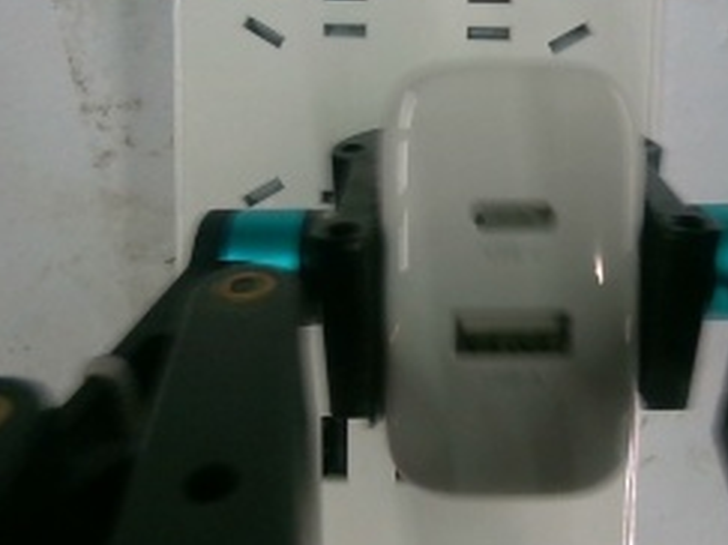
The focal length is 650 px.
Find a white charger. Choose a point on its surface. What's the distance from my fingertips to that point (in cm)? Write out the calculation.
Where the fingertips would meet: at (488, 255), depth ≈ 11.2 cm
White charger: at (510, 151), depth ≈ 8.8 cm
Forward = object depth - fingertip depth = 8.8 - 11.2 = -2.4 cm
Right of the fingertips ≈ 0.1 cm
Down from the fingertips ≈ -1.6 cm
Total distance = √(forward² + right² + down²) = √((-2.4)² + 0.1² + (-1.6)²) = 2.9 cm
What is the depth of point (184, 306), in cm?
7.3
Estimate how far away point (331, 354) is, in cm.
8.8
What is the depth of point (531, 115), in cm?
8.8
